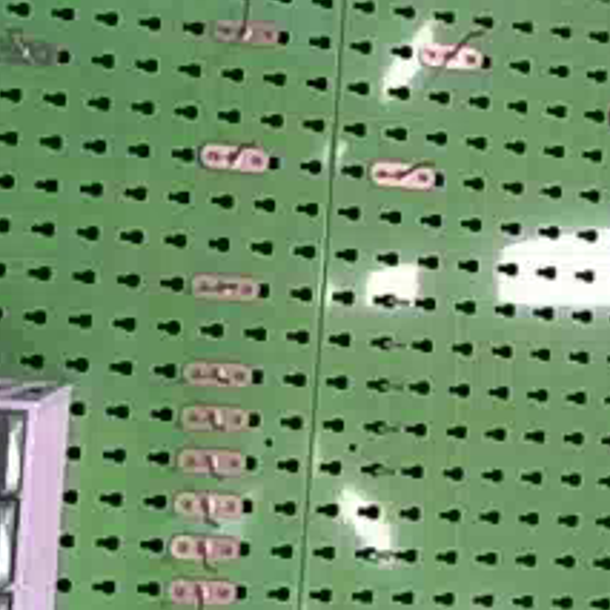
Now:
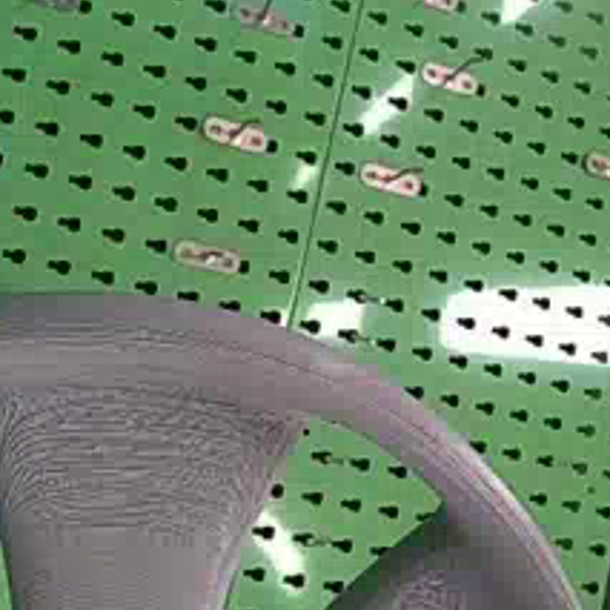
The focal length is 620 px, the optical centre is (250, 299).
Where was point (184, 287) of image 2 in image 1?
[207, 321]
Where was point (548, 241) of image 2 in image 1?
[583, 211]
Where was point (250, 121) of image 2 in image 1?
[247, 141]
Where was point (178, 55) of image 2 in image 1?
[165, 88]
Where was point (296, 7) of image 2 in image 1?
[276, 13]
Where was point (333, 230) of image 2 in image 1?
[350, 238]
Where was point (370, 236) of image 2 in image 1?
[390, 238]
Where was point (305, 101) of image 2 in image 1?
[301, 109]
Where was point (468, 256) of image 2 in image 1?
[498, 243]
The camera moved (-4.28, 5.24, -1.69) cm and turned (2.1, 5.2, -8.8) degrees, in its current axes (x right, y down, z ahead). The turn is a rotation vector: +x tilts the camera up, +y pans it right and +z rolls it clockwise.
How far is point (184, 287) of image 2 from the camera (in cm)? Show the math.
Same point in image 1: (207, 321)
Lens distortion: small
Corrected for the turn = (207, 321) rotated by (-2.1, -5.2, 8.8) degrees = (145, 333)
Parallax in y = 333 - 287 = 46 px
Pixels from centre = 333 - 299 = 34 px
Depth = (focal length * move down - pixels from centre * move ahead) / parallax = (620 * 5.24 - 34 * (-1.69)) / 46 = (3248.8 - (-57.46)) / 46 = 3306.26 / 46 = 71.9 cm
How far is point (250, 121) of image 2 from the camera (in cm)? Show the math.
Same point in image 1: (247, 141)
Lens distortion: small
Corrected for the turn = (247, 141) rotated by (-2.1, -5.2, 8.8) degrees = (213, 162)
Parallax in y = 162 - 121 = 41 px
Pixels from centre = 162 - 299 = -137 px
Depth = (focal length * move down - pixels from centre * move ahead) / parallax = (620 * 5.24 - (-137) * (-1.69)) / 41 = (3248.8 - 231.53) / 41 = 3017.27 / 41 = 73.6 cm
